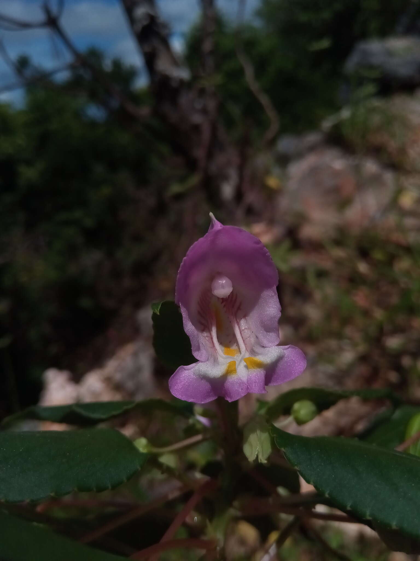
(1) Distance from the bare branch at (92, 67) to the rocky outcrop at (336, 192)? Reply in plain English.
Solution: As the crow flies, the rocky outcrop at (336, 192) to the bare branch at (92, 67) is 0.97 meters.
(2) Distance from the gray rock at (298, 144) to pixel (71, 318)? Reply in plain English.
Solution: As the crow flies, pixel (71, 318) to the gray rock at (298, 144) is 1.18 meters.
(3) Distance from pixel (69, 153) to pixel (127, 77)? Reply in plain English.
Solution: As the crow flies, pixel (127, 77) to pixel (69, 153) is 0.42 meters.
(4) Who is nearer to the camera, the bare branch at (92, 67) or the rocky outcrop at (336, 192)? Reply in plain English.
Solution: Comparing the bare branch at (92, 67) with the rocky outcrop at (336, 192), the nearer to the camera is the bare branch.
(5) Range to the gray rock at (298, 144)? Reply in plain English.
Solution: The gray rock at (298, 144) appears at a camera distance of 2.77 meters.
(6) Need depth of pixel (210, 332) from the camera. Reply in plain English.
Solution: The range from the camera to pixel (210, 332) is 0.85 meters.
